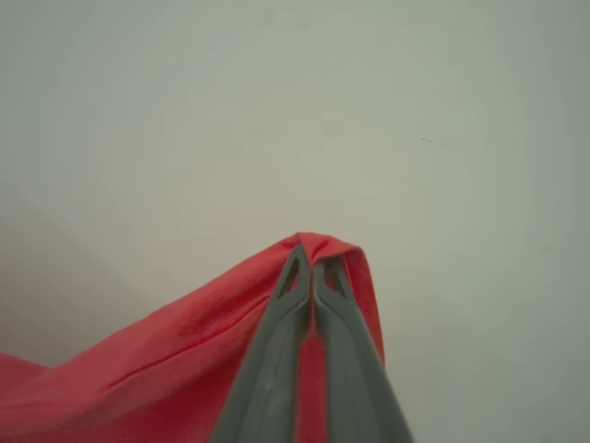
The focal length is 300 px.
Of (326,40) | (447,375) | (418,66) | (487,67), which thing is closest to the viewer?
(487,67)

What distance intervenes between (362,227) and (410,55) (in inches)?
5.78

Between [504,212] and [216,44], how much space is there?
1.027ft

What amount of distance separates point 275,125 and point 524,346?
347 mm

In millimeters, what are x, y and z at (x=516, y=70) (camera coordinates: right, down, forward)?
(154, -106, 199)

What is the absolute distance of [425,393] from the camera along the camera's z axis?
324 mm

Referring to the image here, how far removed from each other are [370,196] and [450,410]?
0.27 m

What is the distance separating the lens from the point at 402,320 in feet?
1.03

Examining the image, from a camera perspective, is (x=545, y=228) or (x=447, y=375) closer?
(x=545, y=228)

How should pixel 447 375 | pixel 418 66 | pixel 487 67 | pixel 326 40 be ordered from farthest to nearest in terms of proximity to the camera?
pixel 447 375, pixel 326 40, pixel 418 66, pixel 487 67

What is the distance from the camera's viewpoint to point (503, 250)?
266 millimetres

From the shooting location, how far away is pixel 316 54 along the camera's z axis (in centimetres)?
28.0

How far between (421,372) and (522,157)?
24.8cm

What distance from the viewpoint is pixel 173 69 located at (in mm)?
323

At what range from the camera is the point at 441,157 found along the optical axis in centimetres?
24.7

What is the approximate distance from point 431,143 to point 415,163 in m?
0.02

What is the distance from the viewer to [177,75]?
0.33 meters

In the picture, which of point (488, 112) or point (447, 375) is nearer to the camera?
point (488, 112)

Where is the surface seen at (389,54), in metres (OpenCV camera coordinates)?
(0.077, -0.135, 0.245)

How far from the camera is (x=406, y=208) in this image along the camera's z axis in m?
0.28

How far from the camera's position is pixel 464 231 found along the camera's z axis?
0.27 meters

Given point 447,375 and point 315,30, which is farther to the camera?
point 447,375

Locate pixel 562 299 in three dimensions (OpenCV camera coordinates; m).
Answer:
(0.262, 0.075, 0.261)
